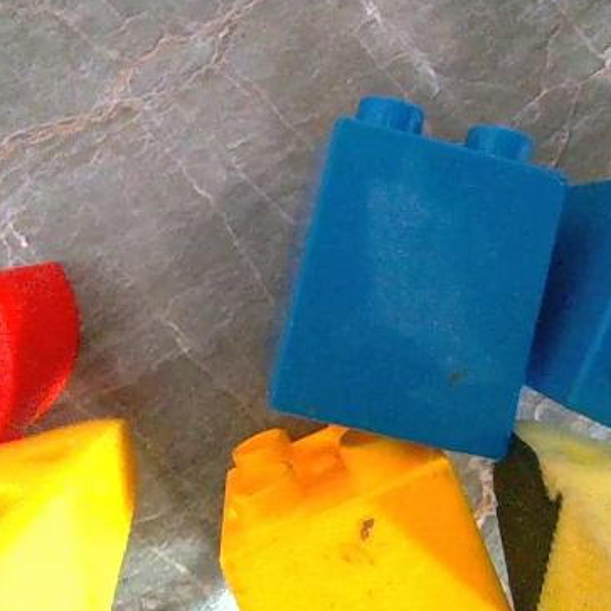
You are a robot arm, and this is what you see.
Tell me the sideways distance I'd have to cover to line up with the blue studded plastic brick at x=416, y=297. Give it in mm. right: 14 mm
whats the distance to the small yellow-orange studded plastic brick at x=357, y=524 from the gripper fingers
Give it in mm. 14 mm
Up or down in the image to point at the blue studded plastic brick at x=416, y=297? up
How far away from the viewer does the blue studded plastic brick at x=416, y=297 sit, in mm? 84 mm
